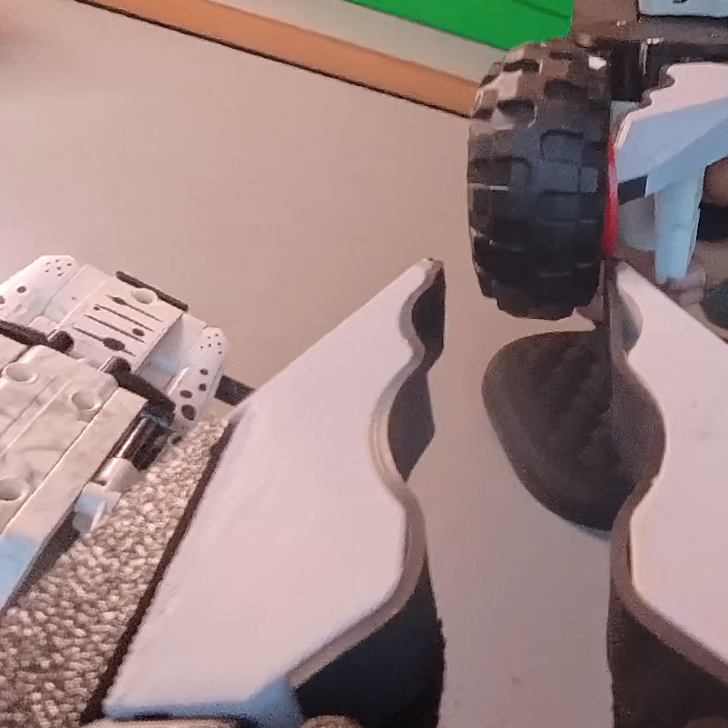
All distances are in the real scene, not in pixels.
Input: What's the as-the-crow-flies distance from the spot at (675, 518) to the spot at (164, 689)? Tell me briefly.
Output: Approximately 2.1 inches.
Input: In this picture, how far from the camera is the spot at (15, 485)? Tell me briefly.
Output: The camera is 7.6 inches from the spot at (15, 485).
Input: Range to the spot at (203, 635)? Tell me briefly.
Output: Close to 2.9 inches.
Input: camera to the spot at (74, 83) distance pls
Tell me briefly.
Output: Around 22.7 inches.
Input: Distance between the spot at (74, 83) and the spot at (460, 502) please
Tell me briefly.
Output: About 17.2 inches apart.
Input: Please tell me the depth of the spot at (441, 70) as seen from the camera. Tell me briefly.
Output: That's 25.3 inches.
